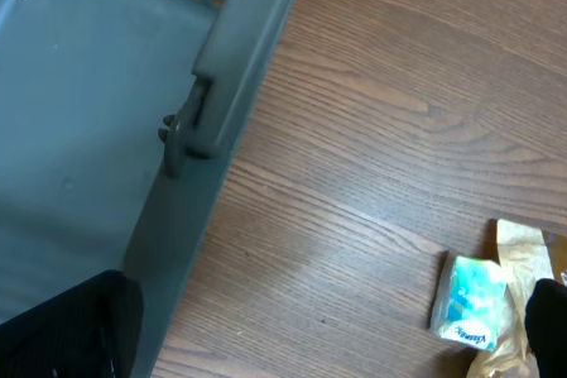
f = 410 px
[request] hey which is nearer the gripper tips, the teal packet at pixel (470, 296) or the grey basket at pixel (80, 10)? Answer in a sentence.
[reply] It would be the teal packet.
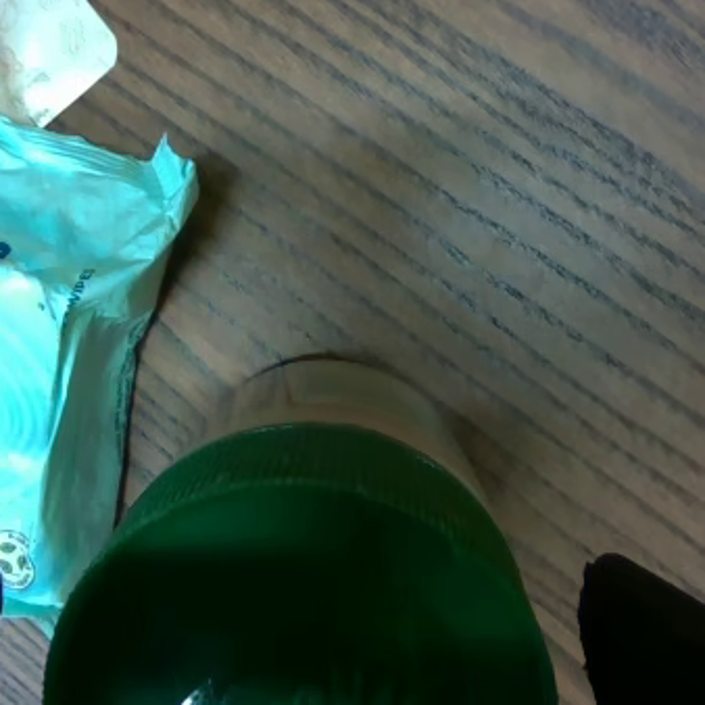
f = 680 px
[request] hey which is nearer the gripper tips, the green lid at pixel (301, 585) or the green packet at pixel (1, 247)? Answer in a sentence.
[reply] It would be the green lid.
